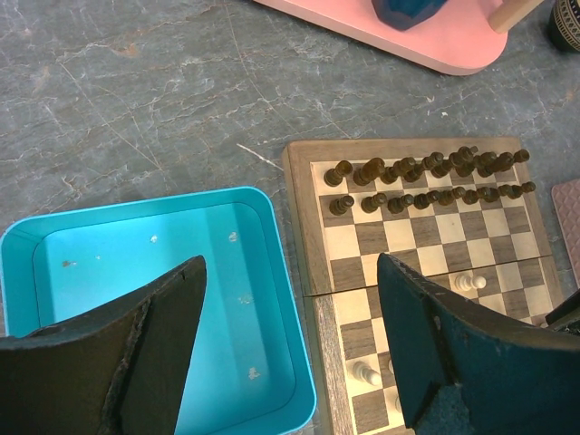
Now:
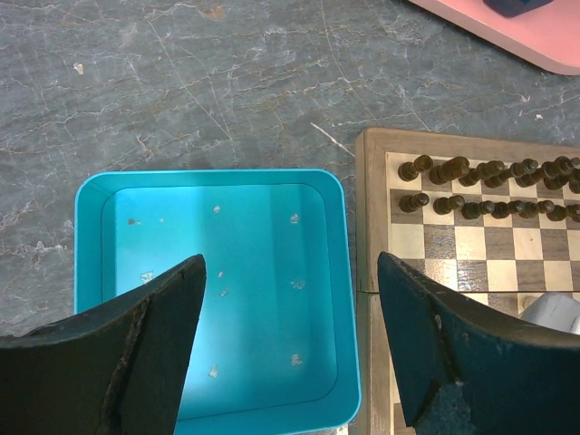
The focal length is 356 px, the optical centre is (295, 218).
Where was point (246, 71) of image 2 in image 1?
[167, 102]
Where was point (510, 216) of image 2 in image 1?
[431, 205]
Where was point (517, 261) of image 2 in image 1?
[444, 245]
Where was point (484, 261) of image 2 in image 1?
[414, 249]
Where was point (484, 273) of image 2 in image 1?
[416, 260]
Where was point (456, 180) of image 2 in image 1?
[378, 180]
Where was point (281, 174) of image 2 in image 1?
[211, 196]
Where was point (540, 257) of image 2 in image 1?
[463, 239]
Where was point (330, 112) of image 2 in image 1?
[254, 132]
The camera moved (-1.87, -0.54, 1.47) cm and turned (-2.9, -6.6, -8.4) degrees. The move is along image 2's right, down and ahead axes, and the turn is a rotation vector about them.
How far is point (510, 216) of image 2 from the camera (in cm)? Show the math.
Same point in image 1: (431, 205)
Lens distortion: small
With the camera's turn undone = (431, 205) rotated by (2.9, 6.6, 8.4) degrees = (482, 210)
Parallax in x = 482 - 510 = -28 px
Pixels from centre = 482 - 295 = 187 px
Depth = (focal length * move right - pixels from centre * move ahead) / parallax = (356 * (-1.87) - 187 * 1.47) / (-28) = (-665.72 - 274.89) / (-28) = -940.61 / (-28) = 33.6 cm
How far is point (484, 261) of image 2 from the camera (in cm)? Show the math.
Same point in image 1: (414, 249)
Lens distortion: small
With the camera's turn undone = (414, 249) rotated by (2.9, 6.6, 8.4) degrees = (456, 253)
Parallax in x = 456 - 484 = -28 px
Pixels from centre = 456 - 295 = 161 px
Depth = (focal length * move right - pixels from centre * move ahead) / parallax = (356 * (-1.87) - 161 * 1.47) / (-28) = (-665.72 - 236.67) / (-28) = -902.39 / (-28) = 32.2 cm
